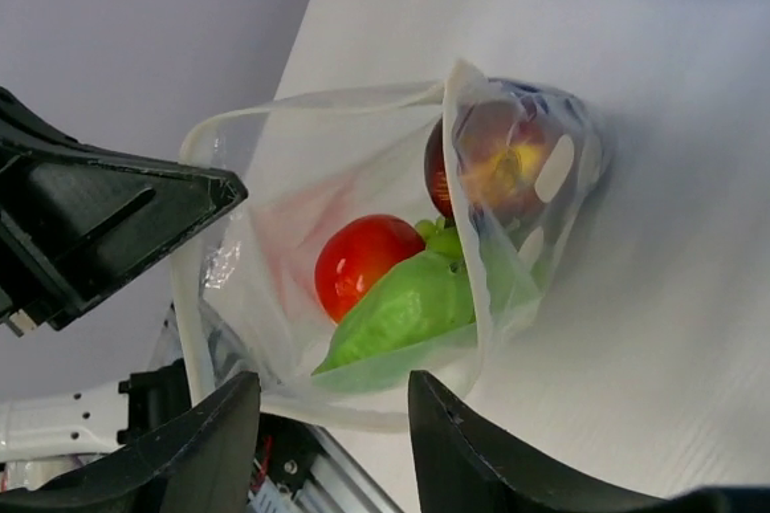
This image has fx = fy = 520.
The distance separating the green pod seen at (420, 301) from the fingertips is 9.8 cm.
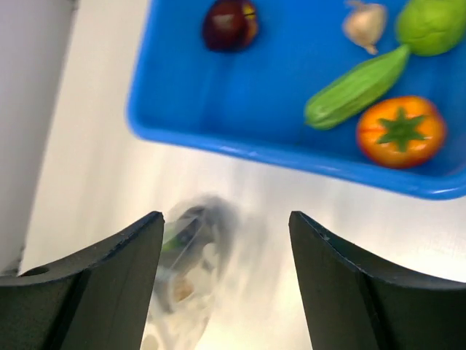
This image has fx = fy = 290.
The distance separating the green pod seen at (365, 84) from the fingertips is 26.1 cm.
